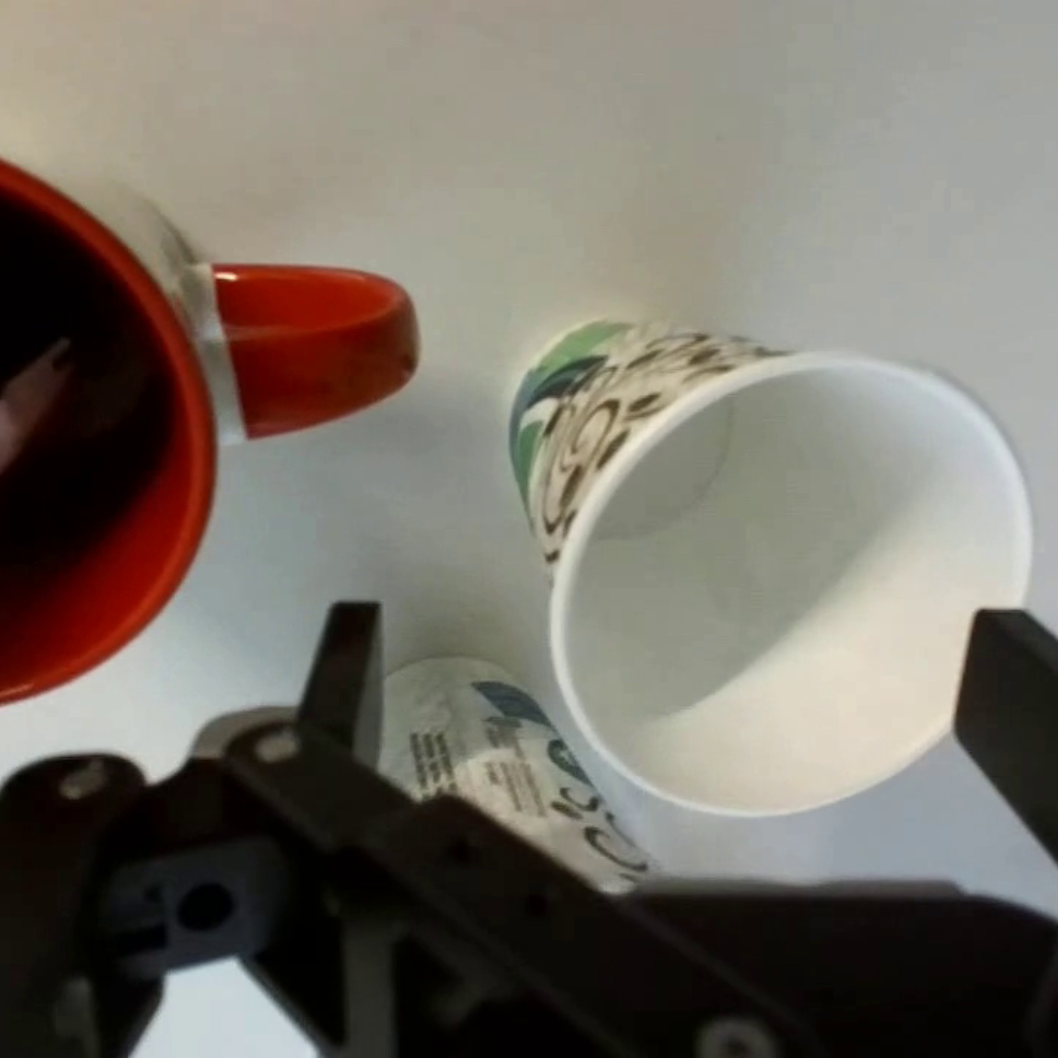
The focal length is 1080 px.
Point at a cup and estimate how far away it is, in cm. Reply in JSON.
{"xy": [781, 512], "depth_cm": 26.2}
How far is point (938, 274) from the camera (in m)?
0.29
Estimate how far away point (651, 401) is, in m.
0.19
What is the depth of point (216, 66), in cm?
24.3
